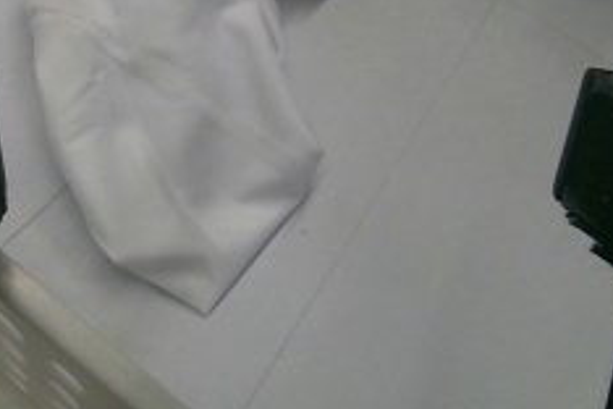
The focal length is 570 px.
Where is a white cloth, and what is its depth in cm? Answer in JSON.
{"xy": [187, 150], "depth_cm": 19.6}
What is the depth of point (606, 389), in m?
0.210
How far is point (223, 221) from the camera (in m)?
0.204
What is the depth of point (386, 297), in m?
0.207
